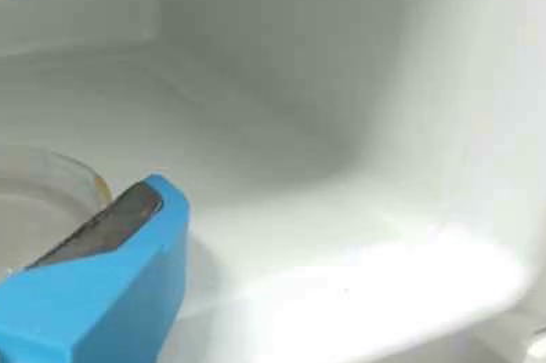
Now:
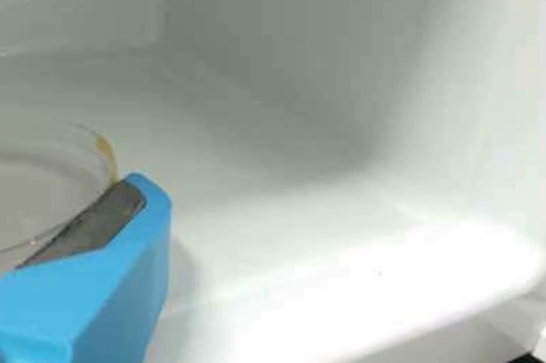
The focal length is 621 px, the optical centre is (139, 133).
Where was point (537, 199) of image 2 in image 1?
[518, 212]
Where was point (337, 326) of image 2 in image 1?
[299, 350]
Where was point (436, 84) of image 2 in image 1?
[417, 89]
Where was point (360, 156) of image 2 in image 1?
[345, 161]
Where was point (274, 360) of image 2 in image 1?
out of view
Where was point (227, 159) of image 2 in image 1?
[208, 165]
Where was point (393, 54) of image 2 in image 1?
[375, 56]
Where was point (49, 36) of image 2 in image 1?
[40, 36]
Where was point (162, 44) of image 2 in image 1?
[157, 41]
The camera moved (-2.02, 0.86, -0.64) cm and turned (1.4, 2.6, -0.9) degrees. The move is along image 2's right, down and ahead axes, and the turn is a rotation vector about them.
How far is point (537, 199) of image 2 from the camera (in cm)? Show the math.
Same point in image 1: (518, 212)
Lens distortion: small
Without the rotation = (518, 212) rotated by (-1.4, -2.6, 0.9) degrees = (480, 231)
Disparity in x = 480 - 537 = -57 px
Pixels from centre = 480 - 139 = 341 px
Depth = (focal length · move right - pixels from centre · move ahead) / disparity = (621 · (-2.02) - 341 · (-0.64)) / (-57) = (-1254.42 - (-218.24)) / (-57) = -1036.18 / (-57) = 18.2 cm
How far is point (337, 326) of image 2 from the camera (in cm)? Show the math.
Same point in image 1: (299, 350)
Lens distortion: small
Without the rotation = (299, 350) rotated by (-1.4, -2.6, 0.9) degrees = (267, 367)
Disparity in x = 267 - 337 = -70 px
Pixels from centre = 267 - 139 = 128 px
Depth = (focal length · move right - pixels from centre · move ahead) / disparity = (621 · (-2.02) - 128 · (-0.64)) / (-70) = (-1254.42 - (-81.92)) / (-70) = -1172.5 / (-70) = 16.8 cm
